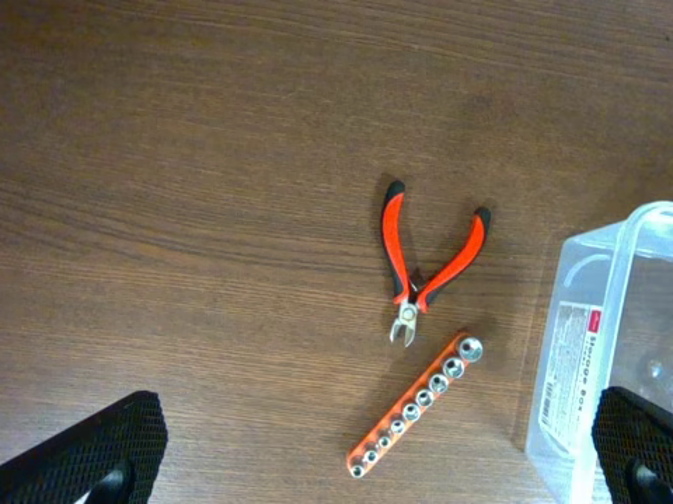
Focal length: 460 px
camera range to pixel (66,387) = 323 mm
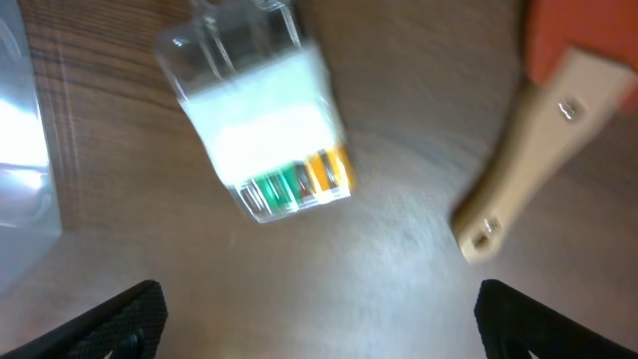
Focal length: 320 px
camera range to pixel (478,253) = 209 mm
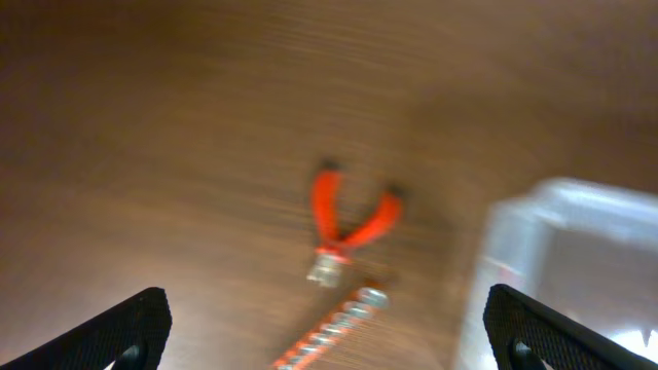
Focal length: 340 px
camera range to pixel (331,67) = 322 mm
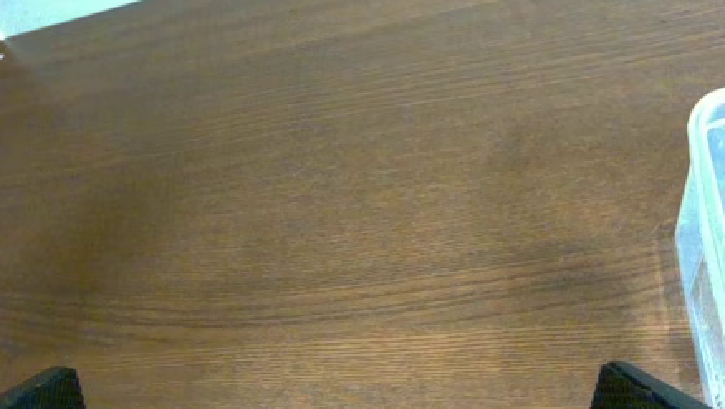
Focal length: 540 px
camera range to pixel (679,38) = 378 mm
